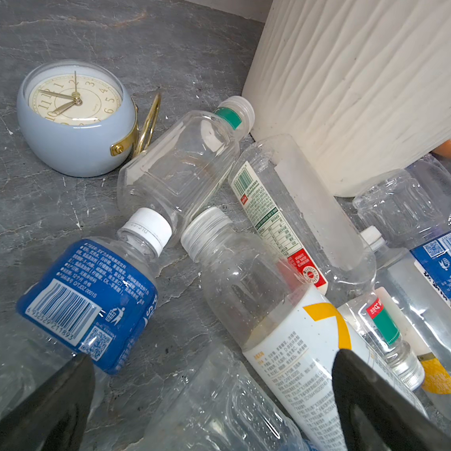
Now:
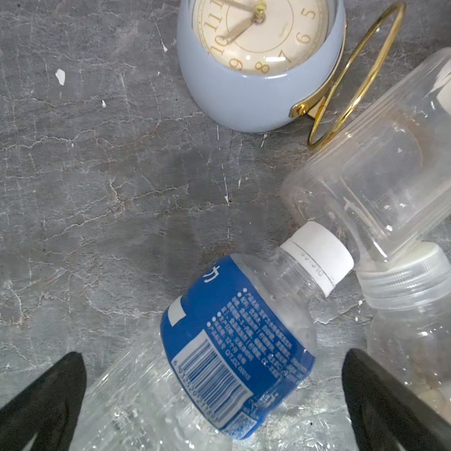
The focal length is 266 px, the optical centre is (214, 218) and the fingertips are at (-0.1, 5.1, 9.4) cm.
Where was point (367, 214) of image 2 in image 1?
[165, 188]
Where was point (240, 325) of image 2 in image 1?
[83, 263]
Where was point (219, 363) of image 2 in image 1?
[68, 293]
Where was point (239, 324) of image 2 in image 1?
[83, 262]
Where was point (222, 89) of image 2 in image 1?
[56, 140]
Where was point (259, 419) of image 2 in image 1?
[113, 336]
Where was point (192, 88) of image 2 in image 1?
[35, 149]
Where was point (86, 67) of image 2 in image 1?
out of view
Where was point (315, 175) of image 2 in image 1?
[132, 174]
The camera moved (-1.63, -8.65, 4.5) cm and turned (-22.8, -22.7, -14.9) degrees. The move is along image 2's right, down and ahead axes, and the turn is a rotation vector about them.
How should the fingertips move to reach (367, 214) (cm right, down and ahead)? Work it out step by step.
Same point in image 1: (165, 188)
Lens distortion: small
Without the rotation = (165, 188) rotated by (22.8, 22.7, 14.9) degrees = (300, 69)
Parallax in y = 69 − 214 = -145 px
Pixels from centre = 69 − 218 = -149 px
Depth = (focal length × move down − pixels from centre × move ahead) ÷ parallax = (266 × (-8.65) − (-149) × 4.5) ÷ (-145) = (-2300.9 − (-670.5)) ÷ (-145) = -1630.4 ÷ (-145) = 11.2 cm
Right of the camera = (x − centre x) × depth ÷ focal length = (367 − 214) × 11.2 ÷ 266 = 6.4 cm
Down from the camera = (y − centre y) × depth ÷ focal length = (214 − 218) × 11.2 ÷ 266 = -0.2 cm
From the fingertips = (right, down, depth) − fingertips = (6.4, -0.2, 11.2) − (-0.1, 5.1, 9.4) = (6.5, -5.3, 1.8) cm
Between the fingers? no
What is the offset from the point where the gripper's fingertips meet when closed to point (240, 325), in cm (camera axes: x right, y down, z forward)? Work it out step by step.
Same point in image 1: (83, 263)
Lens distortion: small
Without the rotation = (83, 263) rotated by (22.8, 22.7, 14.9) degrees = (203, 136)
Parallax in y = 136 − 325 = -189 px
Pixels from centre = 136 − 218 = -82 px
Depth = (focal length × move down − pixels from centre × move ahead) ÷ parallax = (266 × (-8.65) − (-82) × 4.5) ÷ (-189) = (-2300.9 − (-369)) ÷ (-189) = -1931.9 ÷ (-189) = 10.2 cm
Right of the camera ≈ 1.0 cm
Down from the camera ≈ 3.8 cm
From the fingertips = (right, down, depth) − fingertips = (1.0, 3.8, 10.2) − (-0.1, 5.1, 9.4) = (1.1, -1.3, 0.8) cm
Between the fingers? maybe
